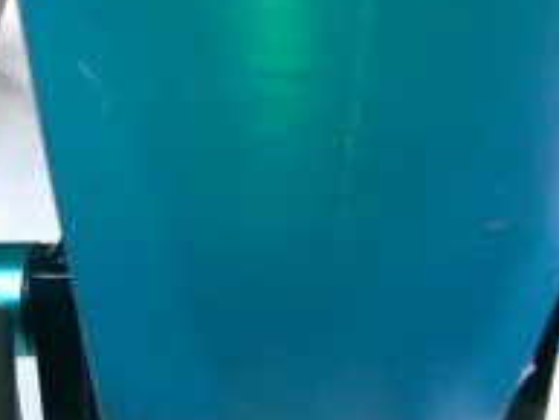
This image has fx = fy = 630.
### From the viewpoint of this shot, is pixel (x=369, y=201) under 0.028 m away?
nope

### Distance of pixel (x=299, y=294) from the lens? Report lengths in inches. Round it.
2 in or so.

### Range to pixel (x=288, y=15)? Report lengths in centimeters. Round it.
That's 4 cm.

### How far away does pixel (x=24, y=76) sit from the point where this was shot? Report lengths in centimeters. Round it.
32 cm, roughly.

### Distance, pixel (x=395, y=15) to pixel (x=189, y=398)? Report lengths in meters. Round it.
Around 0.04 m, point to point.

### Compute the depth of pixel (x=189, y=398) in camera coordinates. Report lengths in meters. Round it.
Somewhere near 0.06 m.

